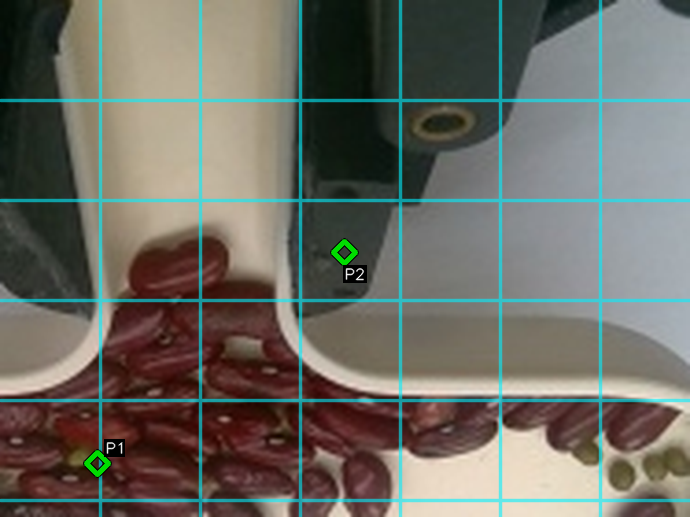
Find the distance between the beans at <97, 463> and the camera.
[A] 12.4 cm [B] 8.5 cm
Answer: [A]
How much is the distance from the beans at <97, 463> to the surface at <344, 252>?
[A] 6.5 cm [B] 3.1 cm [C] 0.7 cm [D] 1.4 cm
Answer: [A]
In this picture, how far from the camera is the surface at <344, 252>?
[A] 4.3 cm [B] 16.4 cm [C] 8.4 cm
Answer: [C]
